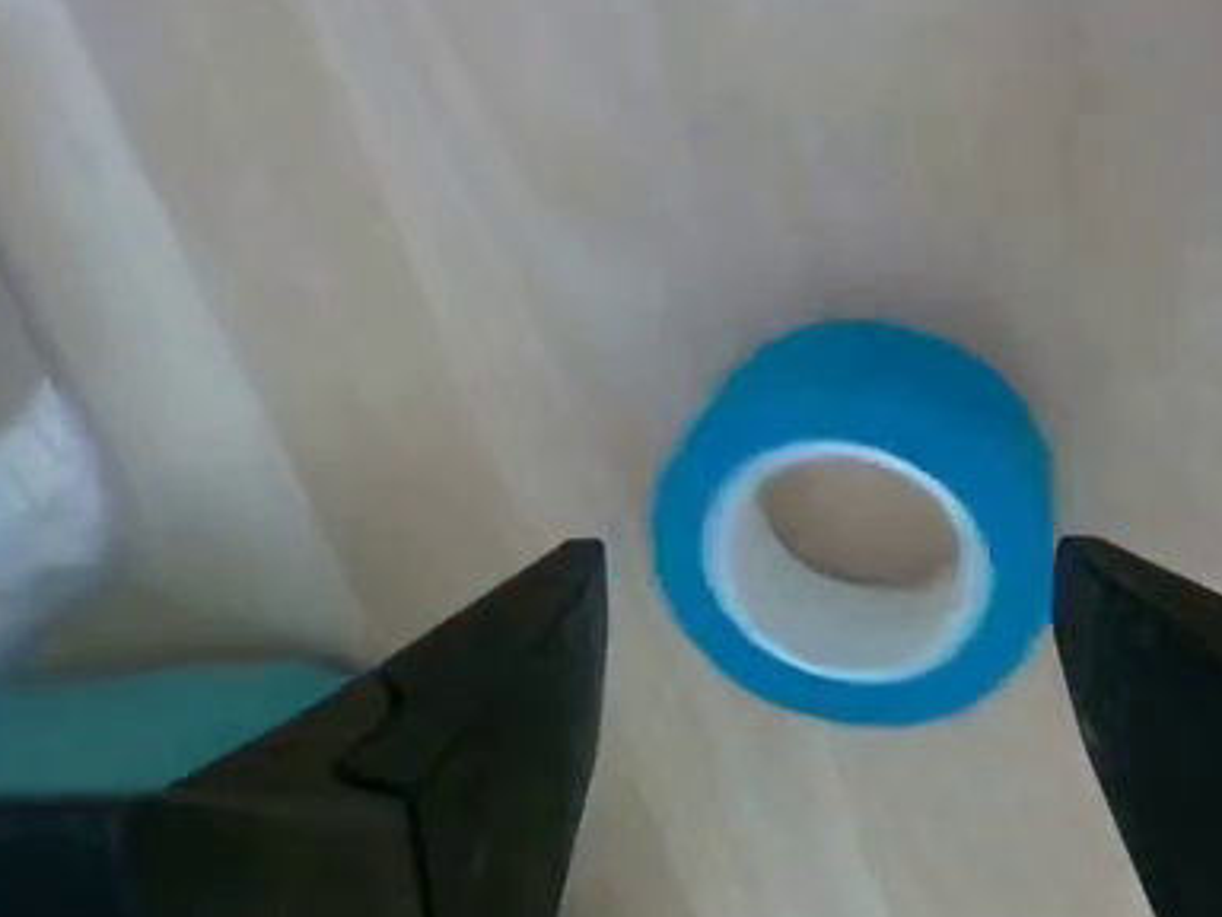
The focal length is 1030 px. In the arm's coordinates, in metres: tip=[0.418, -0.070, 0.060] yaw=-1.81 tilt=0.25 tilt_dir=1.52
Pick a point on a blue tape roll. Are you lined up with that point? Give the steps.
Blue tape roll: pixel (857, 517)
Going straight down, the gripper lands at: (874, 417)
Error right in the picture ≈ -0.005 m
Error up in the picture ≈ -0.031 m
Picture right, in the arm's axes = (cos(yaw), sin(yaw)) = (cos(-1.81), sin(-1.81)) = (-0.237, -0.972)
Picture up, in the arm's axes = (-sin(yaw), cos(yaw)) = (0.972, -0.237)
Move = error right × picture right + error up × picture up = -0.005 × (-0.237, -0.972) + (-0.031) × (0.972, -0.237) = (-0.029, 0.012) m
New position = tip + move = (0.418, -0.070) + (-0.029, 0.012) = (0.389, -0.058) m
Length of the move = √((-0.029)² + 0.012²) = 0.031 m
Lined up (within 0.02 m)? 0.031 ≥ 0.02, so no
